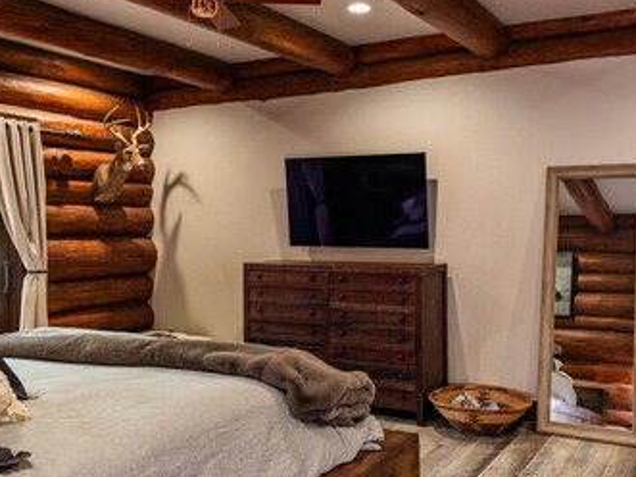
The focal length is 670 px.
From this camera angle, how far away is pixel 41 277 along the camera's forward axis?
5.11 meters

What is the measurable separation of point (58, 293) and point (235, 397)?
136 inches

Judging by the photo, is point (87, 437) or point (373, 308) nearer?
point (87, 437)

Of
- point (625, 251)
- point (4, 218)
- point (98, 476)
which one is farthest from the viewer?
point (4, 218)

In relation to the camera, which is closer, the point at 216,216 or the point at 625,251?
the point at 625,251

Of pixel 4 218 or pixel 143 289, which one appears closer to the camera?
pixel 4 218

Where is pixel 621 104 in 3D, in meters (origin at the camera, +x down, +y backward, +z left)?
(-0.85, -4.09, -1.93)

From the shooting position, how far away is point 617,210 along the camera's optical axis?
413 centimetres

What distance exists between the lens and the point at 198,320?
6020 millimetres

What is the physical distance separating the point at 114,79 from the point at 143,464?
456 centimetres

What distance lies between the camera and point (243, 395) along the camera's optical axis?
2459 mm

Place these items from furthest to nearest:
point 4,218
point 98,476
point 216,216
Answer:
point 216,216
point 4,218
point 98,476

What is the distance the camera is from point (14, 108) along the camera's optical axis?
16.7 ft

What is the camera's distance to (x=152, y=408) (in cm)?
225

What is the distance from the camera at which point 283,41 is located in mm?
4373

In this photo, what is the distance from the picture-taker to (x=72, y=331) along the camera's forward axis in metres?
3.43

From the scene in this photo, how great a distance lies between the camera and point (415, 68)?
15.9 ft

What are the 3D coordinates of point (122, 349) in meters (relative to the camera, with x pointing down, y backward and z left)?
(0.47, -3.00, 0.83)

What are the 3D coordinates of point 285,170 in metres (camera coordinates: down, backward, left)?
(-0.55, -5.47, 0.25)

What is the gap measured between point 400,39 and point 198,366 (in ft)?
9.86

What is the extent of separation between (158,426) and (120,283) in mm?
4030

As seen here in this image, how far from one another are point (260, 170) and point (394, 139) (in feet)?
4.11

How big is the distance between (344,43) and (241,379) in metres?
3.07
